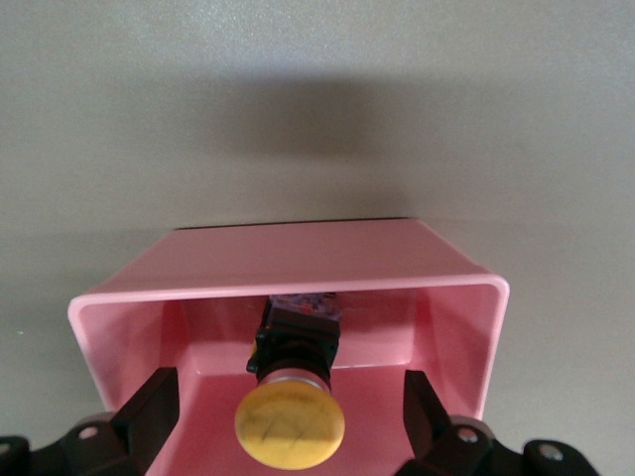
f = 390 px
Looking at this photo, what's the depth of point (110,270)? [inches]
7.6
Which object lies further away from the lens, point (432,379) or point (471,114)?
point (432,379)
Can you measure point (312,336) to point (471,114)? [inches]
4.7
Depth reading at point (312,336)? [inches]
6.3
What distance separates point (432,379) from point (319,195)? [inches]
4.4
Please estimate how far point (527,415) lies from point (75,306). [inches]
10.7
Which is closest to the camera between point (527,415) and point (75,306)?
point (75,306)
is point (319,195) closer than 5 inches to the camera
no
